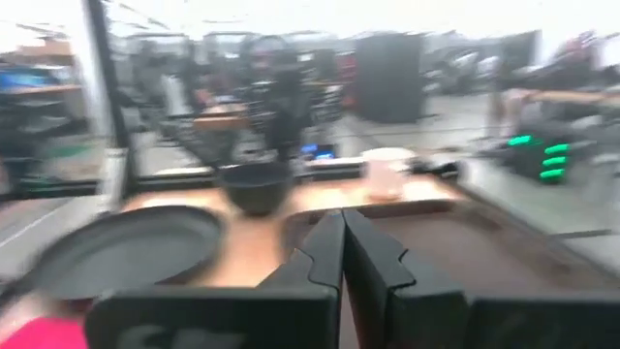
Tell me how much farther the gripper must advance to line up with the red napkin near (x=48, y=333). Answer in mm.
145
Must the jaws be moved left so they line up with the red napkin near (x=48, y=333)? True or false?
True
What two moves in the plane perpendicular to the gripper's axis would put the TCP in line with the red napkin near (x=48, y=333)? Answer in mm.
left 279, down 212
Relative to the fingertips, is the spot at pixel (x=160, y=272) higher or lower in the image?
Lower
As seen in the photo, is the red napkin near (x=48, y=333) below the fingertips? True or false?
True
